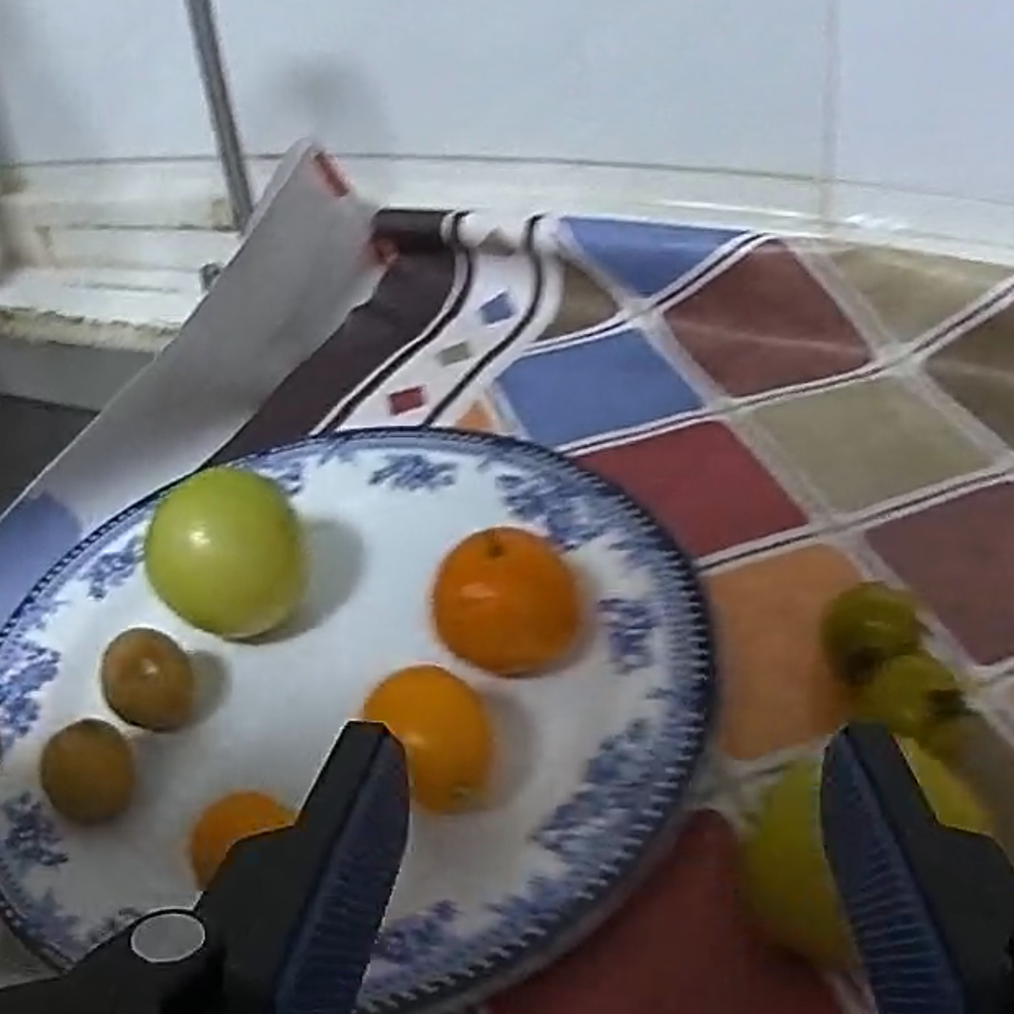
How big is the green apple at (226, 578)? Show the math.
True size ≈ 5.0 cm
Opposite edges: (226, 467), (226, 641)
Apparent size = 641 - 467 = 174 px
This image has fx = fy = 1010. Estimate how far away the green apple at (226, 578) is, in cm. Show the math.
Distance = focal length × true size / apparent size = 1010 × 5.0 / 174 = 29.0 cm
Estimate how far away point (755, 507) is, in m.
0.330
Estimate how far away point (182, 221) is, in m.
0.509
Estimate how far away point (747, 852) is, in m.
0.200
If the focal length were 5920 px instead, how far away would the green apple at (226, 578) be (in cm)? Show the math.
Distance = focal length × true size / apparent size = 5920 × 5.0 / 174 = 170.1 cm
